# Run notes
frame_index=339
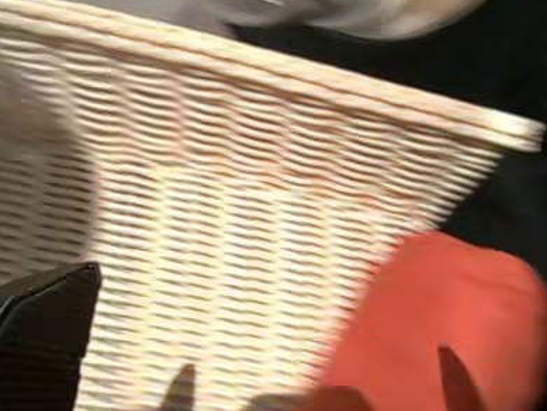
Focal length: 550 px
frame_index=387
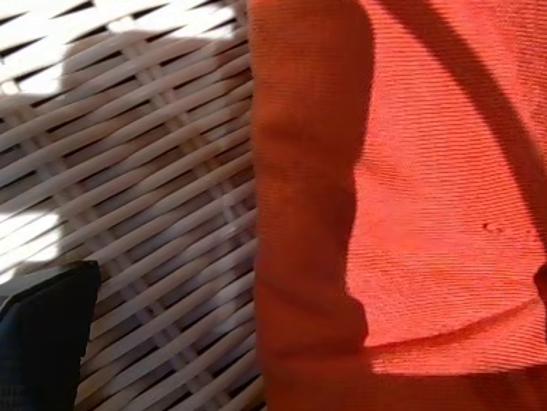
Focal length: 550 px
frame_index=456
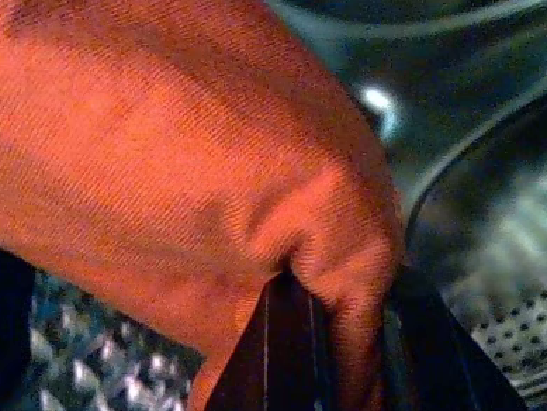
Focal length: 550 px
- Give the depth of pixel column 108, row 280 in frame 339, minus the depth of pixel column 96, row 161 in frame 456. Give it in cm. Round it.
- 13 centimetres
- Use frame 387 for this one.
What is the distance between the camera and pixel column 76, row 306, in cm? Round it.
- About 10 centimetres
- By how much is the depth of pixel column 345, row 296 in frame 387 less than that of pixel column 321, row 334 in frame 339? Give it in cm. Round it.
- 13 centimetres
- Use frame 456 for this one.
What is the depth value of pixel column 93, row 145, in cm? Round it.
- About 9 centimetres
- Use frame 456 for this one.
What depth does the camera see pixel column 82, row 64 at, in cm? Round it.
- About 9 centimetres
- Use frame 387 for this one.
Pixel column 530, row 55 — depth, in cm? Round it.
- About 11 centimetres
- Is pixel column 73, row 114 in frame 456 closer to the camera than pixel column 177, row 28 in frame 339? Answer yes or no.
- Yes
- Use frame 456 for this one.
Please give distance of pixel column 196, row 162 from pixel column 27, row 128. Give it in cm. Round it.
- About 3 centimetres
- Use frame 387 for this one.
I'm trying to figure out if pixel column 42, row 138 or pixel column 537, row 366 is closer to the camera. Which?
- Pixel column 537, row 366
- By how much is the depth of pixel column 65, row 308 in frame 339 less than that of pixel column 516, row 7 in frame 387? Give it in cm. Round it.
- 2 centimetres
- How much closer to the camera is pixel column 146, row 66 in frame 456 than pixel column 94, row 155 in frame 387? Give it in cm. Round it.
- 3 centimetres
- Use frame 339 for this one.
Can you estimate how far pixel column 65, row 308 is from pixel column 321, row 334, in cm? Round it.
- About 15 centimetres
